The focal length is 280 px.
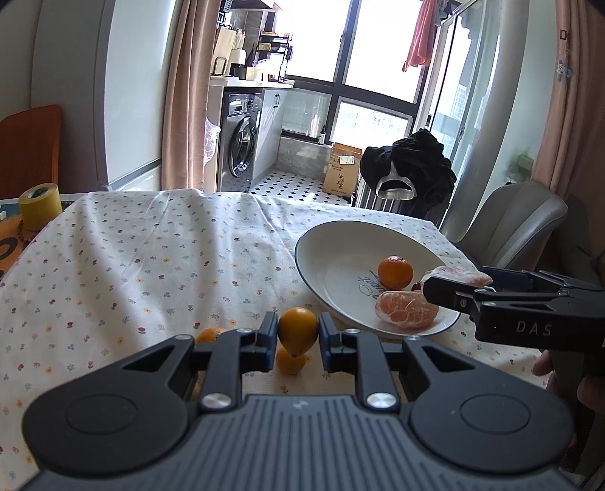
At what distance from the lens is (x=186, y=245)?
0.338m

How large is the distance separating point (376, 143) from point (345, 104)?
1.639 ft

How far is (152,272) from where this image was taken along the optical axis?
11.26 inches

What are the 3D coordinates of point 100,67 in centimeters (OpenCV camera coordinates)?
(-60.2, -56.1, 54.8)

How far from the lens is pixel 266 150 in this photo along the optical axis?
238.4 cm

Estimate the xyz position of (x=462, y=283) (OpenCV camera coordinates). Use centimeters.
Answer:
(10.2, 2.0, 15.4)

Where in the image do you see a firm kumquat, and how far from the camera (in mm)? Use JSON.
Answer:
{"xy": [297, 331], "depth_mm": 131}

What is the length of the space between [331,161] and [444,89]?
46.53 inches

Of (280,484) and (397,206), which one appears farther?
(397,206)

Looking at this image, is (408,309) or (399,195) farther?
(399,195)

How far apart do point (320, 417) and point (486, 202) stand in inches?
52.98

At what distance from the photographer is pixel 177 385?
0.225 ft

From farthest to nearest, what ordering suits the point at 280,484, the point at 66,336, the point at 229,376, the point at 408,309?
the point at 408,309 > the point at 66,336 > the point at 229,376 > the point at 280,484

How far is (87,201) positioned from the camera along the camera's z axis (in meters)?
0.368

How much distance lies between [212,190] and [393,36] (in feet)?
7.060

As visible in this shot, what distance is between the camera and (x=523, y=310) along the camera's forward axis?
9.9cm

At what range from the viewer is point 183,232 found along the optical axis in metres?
0.362

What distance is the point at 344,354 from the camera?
95 mm
